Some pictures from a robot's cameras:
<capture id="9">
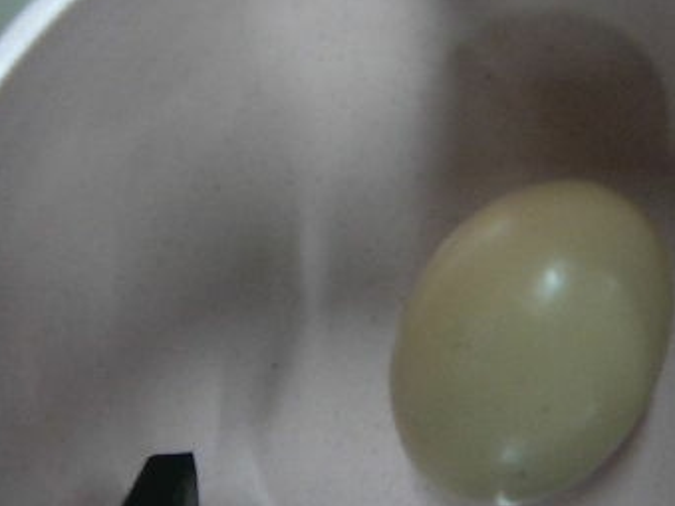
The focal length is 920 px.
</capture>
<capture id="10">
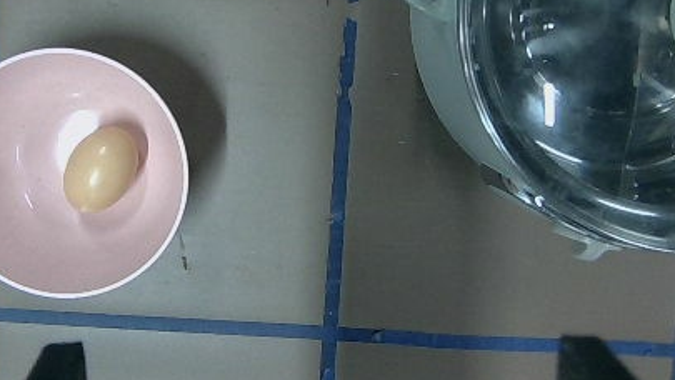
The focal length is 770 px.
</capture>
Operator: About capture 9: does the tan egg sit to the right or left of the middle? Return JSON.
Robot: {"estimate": "right"}
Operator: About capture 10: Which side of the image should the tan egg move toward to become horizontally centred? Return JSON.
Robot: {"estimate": "right"}
